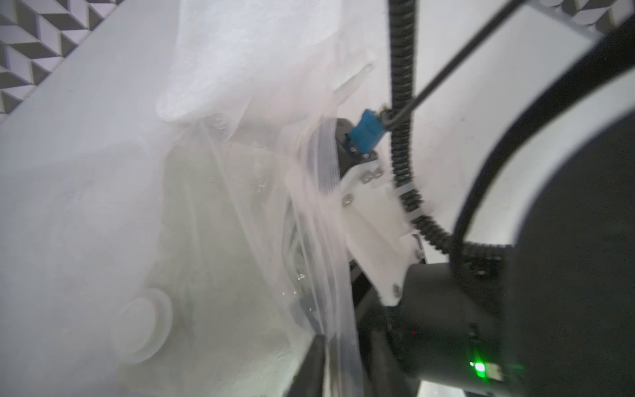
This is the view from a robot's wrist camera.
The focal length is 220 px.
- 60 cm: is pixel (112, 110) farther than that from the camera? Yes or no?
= no
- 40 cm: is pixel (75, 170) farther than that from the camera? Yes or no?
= no
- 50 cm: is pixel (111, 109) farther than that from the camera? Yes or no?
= no
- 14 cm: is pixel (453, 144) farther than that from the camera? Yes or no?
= yes
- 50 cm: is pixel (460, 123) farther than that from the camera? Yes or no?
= no
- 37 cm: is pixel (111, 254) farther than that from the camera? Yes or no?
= no
